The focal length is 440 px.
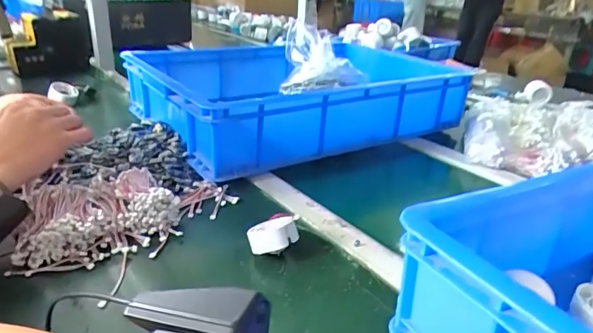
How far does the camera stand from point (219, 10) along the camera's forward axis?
2426mm

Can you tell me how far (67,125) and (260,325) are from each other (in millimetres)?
444

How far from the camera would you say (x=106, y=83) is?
113.9 centimetres

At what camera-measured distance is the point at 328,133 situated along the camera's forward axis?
720mm

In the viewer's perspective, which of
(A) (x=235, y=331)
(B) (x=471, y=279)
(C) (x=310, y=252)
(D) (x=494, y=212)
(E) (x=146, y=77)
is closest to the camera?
(A) (x=235, y=331)

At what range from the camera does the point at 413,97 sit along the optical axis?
793 mm

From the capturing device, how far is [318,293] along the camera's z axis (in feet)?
1.483

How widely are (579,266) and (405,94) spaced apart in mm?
391

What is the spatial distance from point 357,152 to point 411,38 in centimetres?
71.7

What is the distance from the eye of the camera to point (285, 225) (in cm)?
48.7

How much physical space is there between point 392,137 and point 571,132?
308 millimetres

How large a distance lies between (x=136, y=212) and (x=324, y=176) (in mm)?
322

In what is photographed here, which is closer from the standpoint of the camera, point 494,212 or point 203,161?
point 494,212

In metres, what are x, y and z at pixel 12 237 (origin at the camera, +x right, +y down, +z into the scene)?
(-0.338, 0.084, 0.522)

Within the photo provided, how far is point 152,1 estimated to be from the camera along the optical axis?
1.824 meters

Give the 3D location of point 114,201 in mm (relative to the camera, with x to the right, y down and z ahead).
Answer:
(-231, 44, 557)

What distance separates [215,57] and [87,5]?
1.575 ft

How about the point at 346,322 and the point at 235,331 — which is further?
the point at 346,322

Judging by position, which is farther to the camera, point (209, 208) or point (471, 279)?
point (209, 208)

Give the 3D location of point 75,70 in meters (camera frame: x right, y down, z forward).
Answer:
(-0.606, -0.264, 1.202)

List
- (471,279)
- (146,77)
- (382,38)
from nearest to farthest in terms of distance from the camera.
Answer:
1. (471,279)
2. (146,77)
3. (382,38)

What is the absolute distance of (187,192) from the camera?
0.622m

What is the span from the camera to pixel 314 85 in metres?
0.923
